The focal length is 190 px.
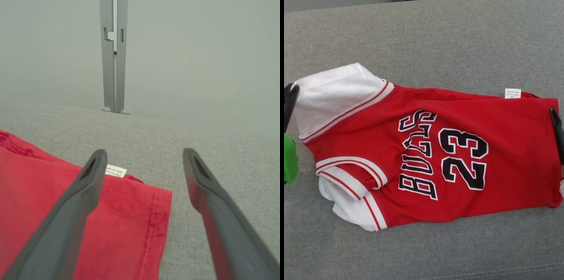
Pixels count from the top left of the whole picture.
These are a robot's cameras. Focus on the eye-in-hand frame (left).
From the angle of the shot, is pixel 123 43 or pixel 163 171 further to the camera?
pixel 123 43

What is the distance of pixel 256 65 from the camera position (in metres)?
0.56

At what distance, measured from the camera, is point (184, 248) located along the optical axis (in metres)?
0.18

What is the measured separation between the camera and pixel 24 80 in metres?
0.72

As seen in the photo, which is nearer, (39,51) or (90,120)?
(90,120)

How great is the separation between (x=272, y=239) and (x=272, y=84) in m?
0.55

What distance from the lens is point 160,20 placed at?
1.790 ft

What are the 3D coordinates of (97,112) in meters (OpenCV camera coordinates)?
(-0.090, -0.057, 0.410)

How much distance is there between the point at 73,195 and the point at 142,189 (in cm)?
12.2

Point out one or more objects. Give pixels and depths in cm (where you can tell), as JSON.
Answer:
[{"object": "small white label", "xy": [116, 170]}, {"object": "grey metal post", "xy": [109, 59], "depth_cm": 62.7}]

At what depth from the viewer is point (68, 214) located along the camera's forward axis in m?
0.07

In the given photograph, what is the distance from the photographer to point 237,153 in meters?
0.31

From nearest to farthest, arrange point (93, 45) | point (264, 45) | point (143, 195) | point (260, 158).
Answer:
point (143, 195), point (260, 158), point (264, 45), point (93, 45)

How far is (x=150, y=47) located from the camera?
0.59 m

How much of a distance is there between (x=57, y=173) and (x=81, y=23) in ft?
1.83

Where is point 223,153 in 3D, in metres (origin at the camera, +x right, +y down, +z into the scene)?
(0.133, 0.022, 0.309)

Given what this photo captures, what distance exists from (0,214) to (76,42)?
0.60 m

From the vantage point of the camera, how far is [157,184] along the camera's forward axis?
0.775 feet
